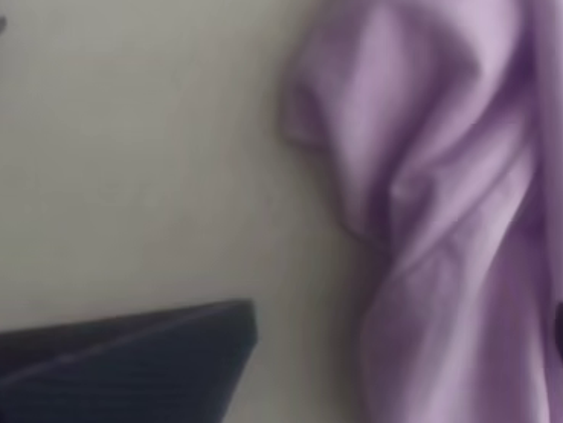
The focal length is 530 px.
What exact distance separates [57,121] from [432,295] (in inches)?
4.94

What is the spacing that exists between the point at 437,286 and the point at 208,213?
0.067m

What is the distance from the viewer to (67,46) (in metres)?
0.157

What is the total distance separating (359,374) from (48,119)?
124 mm

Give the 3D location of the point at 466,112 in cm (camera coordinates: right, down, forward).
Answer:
(4.1, -2.3, 11.2)

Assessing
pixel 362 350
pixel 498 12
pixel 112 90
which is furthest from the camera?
pixel 112 90

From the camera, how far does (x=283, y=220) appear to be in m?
0.142

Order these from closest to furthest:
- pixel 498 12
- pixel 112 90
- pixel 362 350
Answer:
1. pixel 498 12
2. pixel 362 350
3. pixel 112 90

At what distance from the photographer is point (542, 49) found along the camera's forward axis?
0.350 ft

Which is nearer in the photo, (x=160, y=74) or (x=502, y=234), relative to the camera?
(x=502, y=234)

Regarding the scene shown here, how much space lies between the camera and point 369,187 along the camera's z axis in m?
0.126

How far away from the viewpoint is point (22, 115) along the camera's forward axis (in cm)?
16.2

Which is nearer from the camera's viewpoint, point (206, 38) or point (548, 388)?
point (548, 388)

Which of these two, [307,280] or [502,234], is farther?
[307,280]

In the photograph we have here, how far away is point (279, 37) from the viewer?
141 millimetres

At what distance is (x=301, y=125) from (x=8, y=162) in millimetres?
105

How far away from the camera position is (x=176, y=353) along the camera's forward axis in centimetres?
8.3

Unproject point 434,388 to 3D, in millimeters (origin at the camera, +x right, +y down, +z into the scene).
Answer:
(35, 44, 119)

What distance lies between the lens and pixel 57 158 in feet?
0.520

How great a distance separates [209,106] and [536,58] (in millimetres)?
88

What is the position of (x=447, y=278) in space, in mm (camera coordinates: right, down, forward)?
(37, 16, 114)

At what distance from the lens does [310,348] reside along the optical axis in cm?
14.2

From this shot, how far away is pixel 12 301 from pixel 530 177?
0.167m
